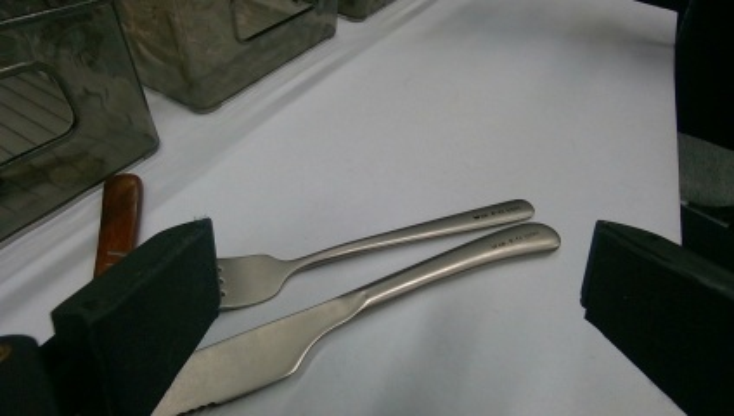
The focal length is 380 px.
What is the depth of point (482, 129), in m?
0.25
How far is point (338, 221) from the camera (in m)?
0.18
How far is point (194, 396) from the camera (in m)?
0.12
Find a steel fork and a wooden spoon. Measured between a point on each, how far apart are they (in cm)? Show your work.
Steel fork: pixel (373, 248), depth ≈ 17.3 cm
Wooden spoon: pixel (116, 222), depth ≈ 16.1 cm
Offset in the image plane ≈ 11.2 cm
Depth offset = 17.3 - 16.1 = 1.2 cm
Total distance = sqrt(offset in the image plane^2 + depth offset^2) = sqrt(11.2^2 + 1.2^2) = 11.3 cm
